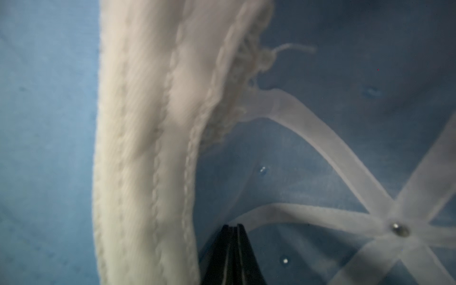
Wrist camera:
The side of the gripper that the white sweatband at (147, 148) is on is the left.
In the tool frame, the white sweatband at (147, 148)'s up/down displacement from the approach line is 2.5 inches up.
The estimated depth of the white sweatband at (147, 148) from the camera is 2.1 inches.
